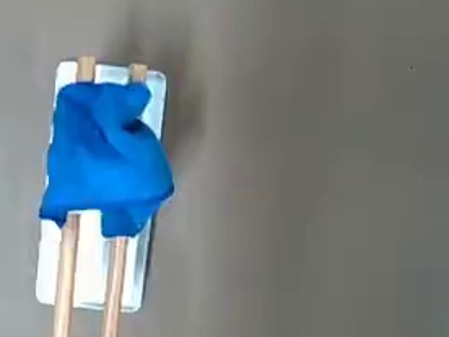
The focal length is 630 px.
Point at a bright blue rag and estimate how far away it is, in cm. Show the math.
Location: (108, 161)
Opposite edges: (102, 228), (123, 84)
Apparent span = √((123 - 102)² + (228 - 84)²) = 146 px
Actual span ≈ 11.0 cm
Distance = focal length · actual span / apparent span = 630 · 11.0 / 146 = 47.5 cm
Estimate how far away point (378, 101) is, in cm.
62.1
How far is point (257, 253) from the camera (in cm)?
63.4
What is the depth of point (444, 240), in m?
0.637
